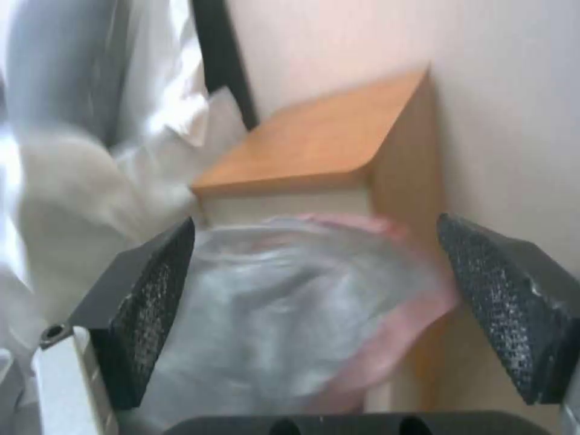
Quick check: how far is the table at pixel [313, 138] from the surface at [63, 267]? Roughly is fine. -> 0.43 metres
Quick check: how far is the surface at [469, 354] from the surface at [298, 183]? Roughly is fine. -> 0.49 metres
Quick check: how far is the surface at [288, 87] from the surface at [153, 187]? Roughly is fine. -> 0.38 metres
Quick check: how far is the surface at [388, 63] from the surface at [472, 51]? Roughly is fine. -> 0.15 metres
